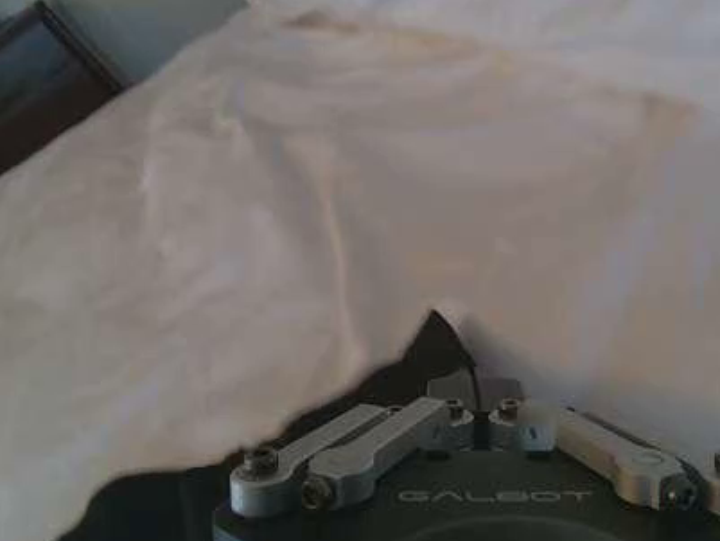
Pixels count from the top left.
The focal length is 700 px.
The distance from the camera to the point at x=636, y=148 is 12 in.
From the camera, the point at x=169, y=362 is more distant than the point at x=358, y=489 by 11 in.
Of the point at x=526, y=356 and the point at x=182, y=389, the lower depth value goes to the point at x=526, y=356.
